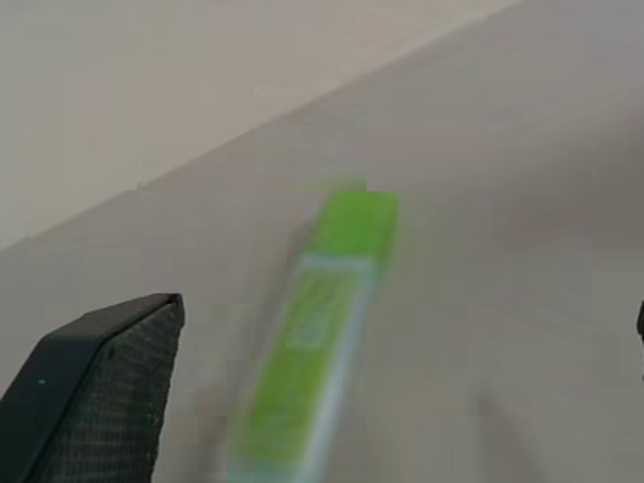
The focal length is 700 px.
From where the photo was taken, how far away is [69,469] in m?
0.065

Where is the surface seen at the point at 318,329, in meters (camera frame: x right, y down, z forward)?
(-0.001, 0.023, 0.180)

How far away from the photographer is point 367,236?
0.673ft

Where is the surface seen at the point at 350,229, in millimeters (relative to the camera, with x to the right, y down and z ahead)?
(8, -4, 209)

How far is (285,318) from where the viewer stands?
185mm

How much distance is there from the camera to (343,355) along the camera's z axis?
0.575 feet

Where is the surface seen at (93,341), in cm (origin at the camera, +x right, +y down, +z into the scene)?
(-2.5, 1.1, 7.5)

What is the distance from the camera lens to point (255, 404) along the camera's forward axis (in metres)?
0.166

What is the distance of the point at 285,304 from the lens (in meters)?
0.191

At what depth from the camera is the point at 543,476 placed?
14.8 cm

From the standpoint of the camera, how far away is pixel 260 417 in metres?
0.162

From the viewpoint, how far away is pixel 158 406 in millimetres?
93
